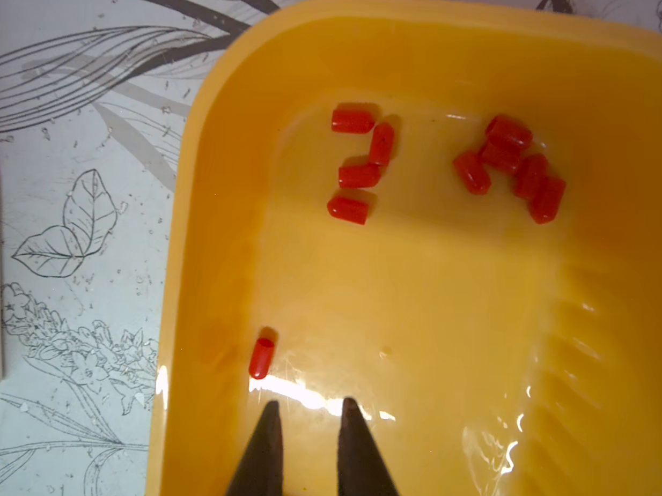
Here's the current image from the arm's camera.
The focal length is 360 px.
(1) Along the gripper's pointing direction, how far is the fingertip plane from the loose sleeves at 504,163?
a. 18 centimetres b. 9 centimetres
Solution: b
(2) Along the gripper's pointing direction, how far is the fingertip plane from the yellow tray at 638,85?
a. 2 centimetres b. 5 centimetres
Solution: b
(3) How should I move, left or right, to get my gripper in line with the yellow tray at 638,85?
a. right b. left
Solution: a
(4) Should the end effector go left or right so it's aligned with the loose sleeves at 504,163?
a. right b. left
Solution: a
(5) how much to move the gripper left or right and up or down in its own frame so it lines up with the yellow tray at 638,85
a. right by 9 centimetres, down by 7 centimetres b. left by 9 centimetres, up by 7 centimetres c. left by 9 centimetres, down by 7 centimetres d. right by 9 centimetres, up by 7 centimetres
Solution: d
